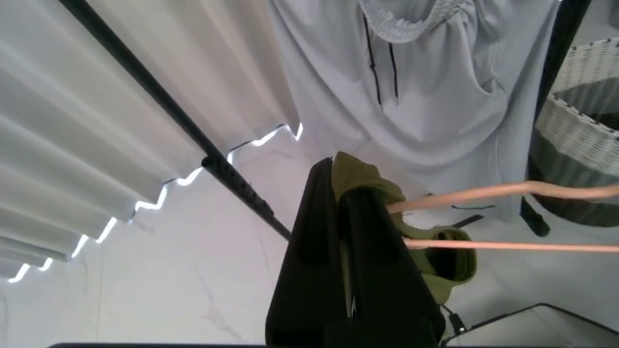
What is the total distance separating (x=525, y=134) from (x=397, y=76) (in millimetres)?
250

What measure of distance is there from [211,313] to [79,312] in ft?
2.29

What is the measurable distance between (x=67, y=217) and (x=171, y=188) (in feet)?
1.56

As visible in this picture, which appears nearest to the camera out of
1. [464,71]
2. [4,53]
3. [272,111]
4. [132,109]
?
[464,71]

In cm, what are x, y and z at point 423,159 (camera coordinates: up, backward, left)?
(4.0, -70.1, -25.8)

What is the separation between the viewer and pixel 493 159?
0.63m

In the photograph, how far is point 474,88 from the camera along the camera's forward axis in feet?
1.40

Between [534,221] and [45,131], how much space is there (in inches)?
68.48

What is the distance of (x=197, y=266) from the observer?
4.451ft

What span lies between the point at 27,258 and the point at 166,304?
848mm

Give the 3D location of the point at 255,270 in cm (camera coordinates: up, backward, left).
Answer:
(-37.4, -126.9, 21.0)

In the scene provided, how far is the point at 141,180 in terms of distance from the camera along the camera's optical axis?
4.991 ft

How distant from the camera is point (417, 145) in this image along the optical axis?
65.7 centimetres

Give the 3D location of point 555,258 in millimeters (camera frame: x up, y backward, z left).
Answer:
(-250, -963, -771)

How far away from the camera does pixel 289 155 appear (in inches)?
59.58

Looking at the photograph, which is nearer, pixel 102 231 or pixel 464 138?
pixel 464 138

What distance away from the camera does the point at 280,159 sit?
1.51m

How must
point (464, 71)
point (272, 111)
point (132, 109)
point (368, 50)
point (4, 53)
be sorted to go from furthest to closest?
point (272, 111)
point (132, 109)
point (4, 53)
point (368, 50)
point (464, 71)

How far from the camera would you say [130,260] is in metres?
1.48

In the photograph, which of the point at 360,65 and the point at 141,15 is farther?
the point at 141,15

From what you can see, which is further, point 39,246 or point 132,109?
point 39,246

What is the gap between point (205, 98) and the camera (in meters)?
1.30

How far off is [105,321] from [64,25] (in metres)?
1.18
